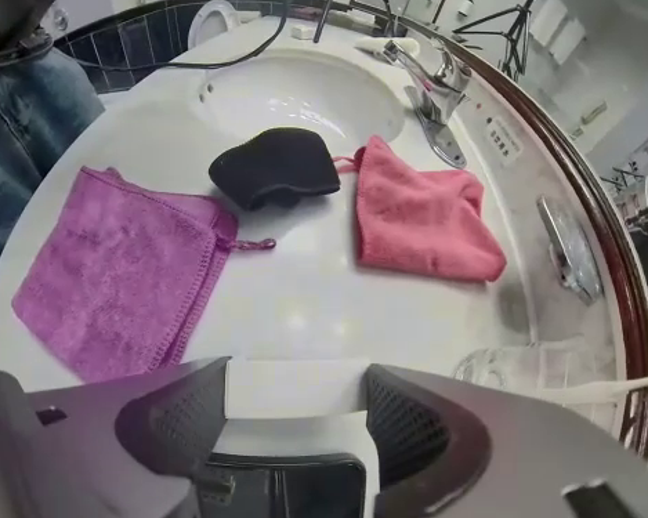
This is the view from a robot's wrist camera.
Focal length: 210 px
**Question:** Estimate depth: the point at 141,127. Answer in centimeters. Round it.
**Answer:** 17

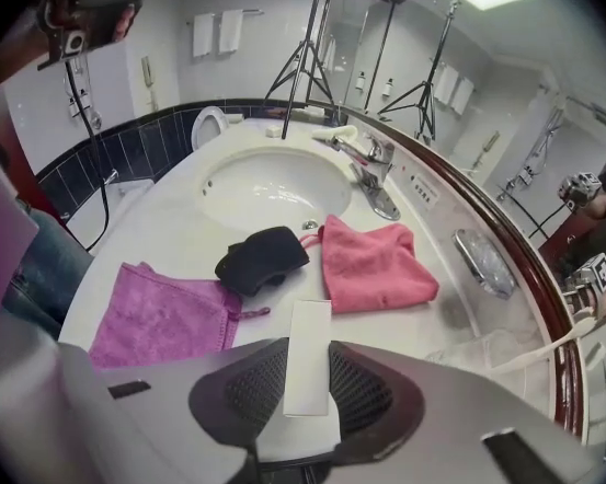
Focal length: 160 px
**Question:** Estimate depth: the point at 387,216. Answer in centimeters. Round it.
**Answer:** 31

